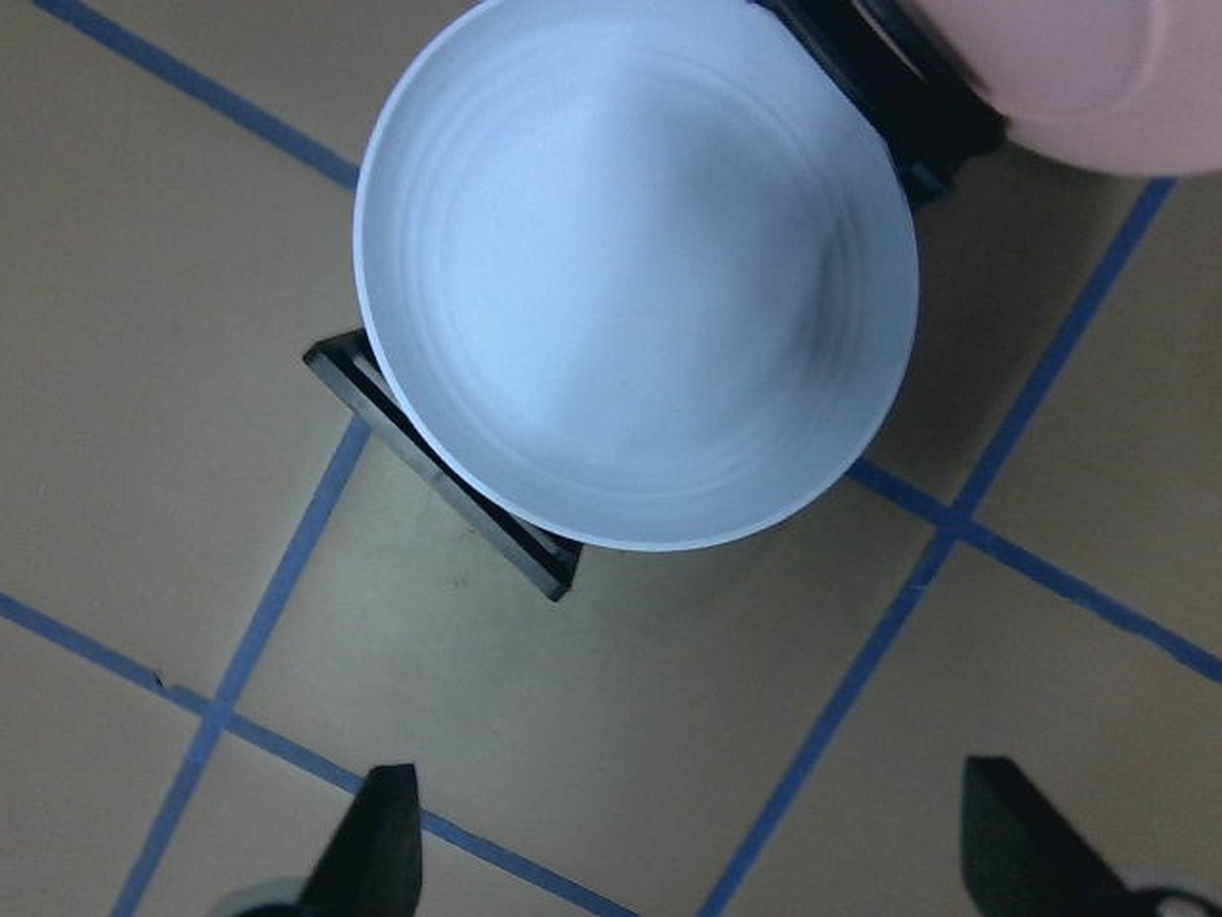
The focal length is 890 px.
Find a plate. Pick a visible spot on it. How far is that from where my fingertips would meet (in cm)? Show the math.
Where the fingertips would meet: pixel (684, 779), depth ≈ 16.0 cm
Plate: pixel (634, 247), depth ≈ 33.1 cm
Ahead = object depth - fingertip depth = 33.1 - 16.0 = 17.1 cm
Right of the fingertips ≈ -0.5 cm
Down from the fingertips ≈ -13.8 cm
Distance = √(ahead² + right² + down²) = √(17.1² + (-0.5)² + (-13.8)²) = 22.0 cm
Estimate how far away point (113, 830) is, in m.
0.38
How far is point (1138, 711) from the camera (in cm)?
36.8
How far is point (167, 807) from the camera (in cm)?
37.7
